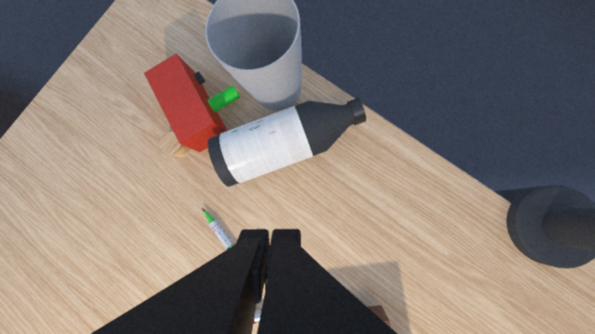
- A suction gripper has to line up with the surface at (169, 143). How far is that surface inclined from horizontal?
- 0°
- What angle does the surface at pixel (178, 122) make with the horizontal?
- 0°
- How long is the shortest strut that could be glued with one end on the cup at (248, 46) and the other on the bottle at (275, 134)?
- 1 centimeter
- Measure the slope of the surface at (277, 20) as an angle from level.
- 85°
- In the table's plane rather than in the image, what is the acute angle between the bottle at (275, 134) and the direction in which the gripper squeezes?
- 19°
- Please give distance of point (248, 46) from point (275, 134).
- 11 centimeters
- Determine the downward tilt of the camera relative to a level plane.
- 80°
